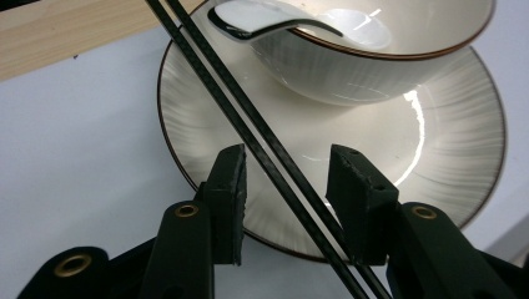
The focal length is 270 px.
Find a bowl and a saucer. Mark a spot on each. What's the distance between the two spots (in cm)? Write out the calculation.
Bowl: pixel (342, 71), depth ≈ 10.4 cm
Saucer: pixel (428, 133), depth ≈ 15.8 cm
Offset across the image ≈ 7.0 cm
Depth offset = 15.8 - 10.4 = 5.4 cm
Distance = √(offset across the image² + depth offset²) = √(7.0² + 5.4²) = 8.8 cm
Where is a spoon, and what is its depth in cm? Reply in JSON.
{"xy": [247, 19], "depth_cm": 8.0}
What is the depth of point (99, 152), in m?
0.154
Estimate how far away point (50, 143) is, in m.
0.155
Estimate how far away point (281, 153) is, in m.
0.105
